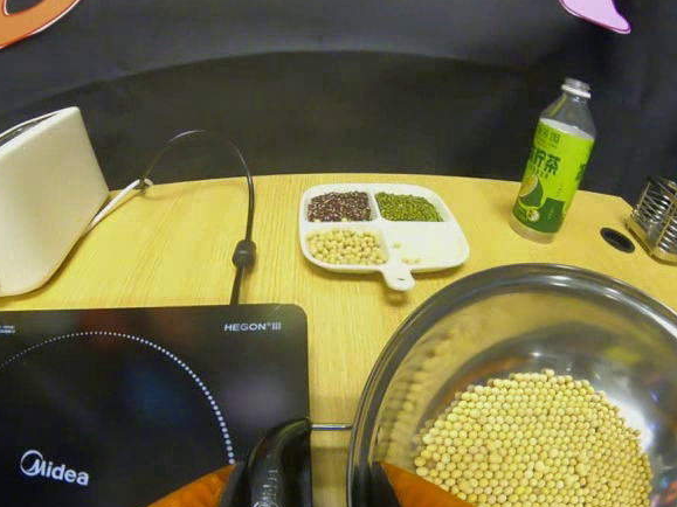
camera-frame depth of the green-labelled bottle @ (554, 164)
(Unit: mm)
319 millimetres.
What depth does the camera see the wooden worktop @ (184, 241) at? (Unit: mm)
354 millimetres.
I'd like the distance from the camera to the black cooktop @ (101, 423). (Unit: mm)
140 millimetres.
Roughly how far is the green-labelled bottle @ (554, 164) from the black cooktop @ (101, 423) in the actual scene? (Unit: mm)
428 millimetres.
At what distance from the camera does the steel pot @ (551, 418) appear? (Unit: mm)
189 millimetres.
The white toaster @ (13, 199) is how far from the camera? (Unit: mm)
234 millimetres.
